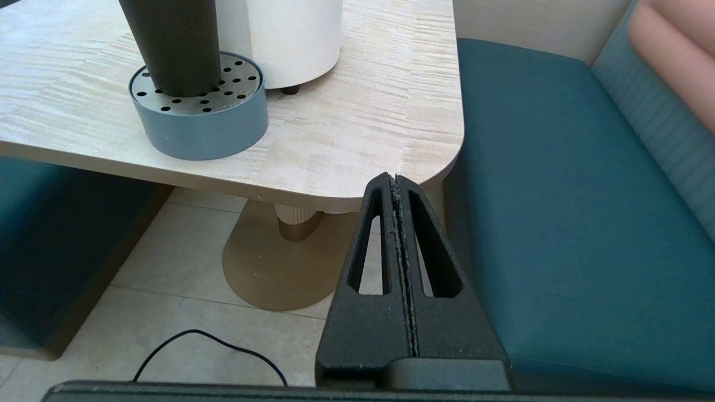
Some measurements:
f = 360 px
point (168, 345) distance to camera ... 884 mm
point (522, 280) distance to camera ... 615 mm
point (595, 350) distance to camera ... 547 mm
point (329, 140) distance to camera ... 373 mm
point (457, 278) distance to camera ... 87 mm
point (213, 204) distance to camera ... 1205 mm
